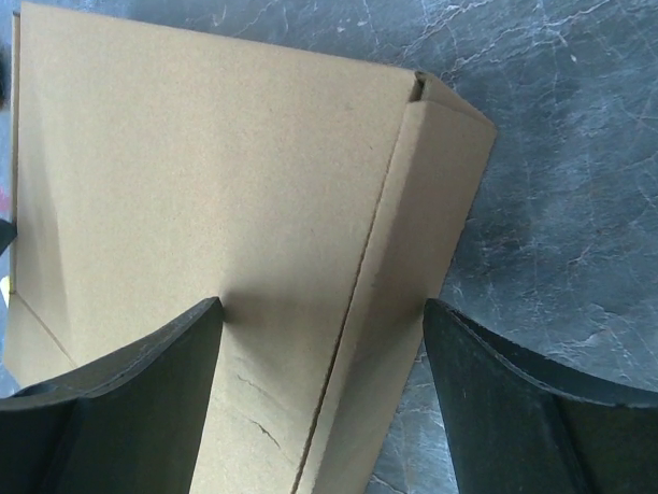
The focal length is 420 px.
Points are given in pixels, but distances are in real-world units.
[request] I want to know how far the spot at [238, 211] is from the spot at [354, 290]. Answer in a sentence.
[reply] The distance is about 4.9 centimetres.
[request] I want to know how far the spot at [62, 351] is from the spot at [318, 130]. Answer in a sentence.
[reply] The distance is about 21.6 centimetres.
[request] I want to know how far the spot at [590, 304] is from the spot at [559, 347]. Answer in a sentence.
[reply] The distance is about 1.8 centimetres.
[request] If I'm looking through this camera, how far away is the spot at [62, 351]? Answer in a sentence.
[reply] Its depth is about 24.0 centimetres.
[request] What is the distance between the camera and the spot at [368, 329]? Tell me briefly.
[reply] Estimated at 11.8 centimetres.
